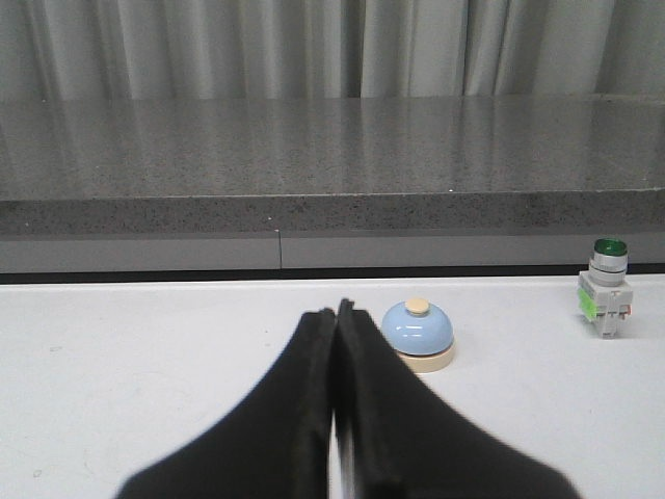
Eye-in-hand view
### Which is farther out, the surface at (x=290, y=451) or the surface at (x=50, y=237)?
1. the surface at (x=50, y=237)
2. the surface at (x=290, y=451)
1

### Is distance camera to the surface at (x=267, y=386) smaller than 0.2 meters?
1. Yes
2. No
1

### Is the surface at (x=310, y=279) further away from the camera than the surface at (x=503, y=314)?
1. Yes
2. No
1

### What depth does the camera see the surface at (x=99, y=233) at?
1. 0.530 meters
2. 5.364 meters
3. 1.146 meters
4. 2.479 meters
1

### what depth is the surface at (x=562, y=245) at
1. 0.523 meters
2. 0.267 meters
1

